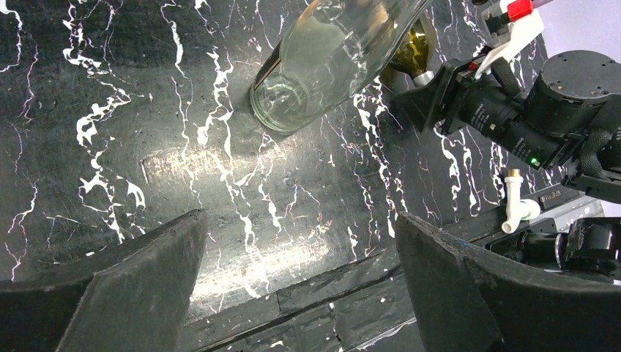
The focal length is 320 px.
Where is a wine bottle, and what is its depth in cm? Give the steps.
Pixel: (337, 47)
Edge pixels: (297, 19), (369, 81)
Apparent size = sqrt((369 - 297)^2 + (81 - 19)^2) = 95 px
Actual size ≈ 7.4 cm
Depth = focal length * actual size / apparent size = 320 * 7.4 / 95 = 24.9 cm
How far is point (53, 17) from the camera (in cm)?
29.4
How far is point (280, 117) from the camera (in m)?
0.332
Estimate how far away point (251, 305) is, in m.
0.346
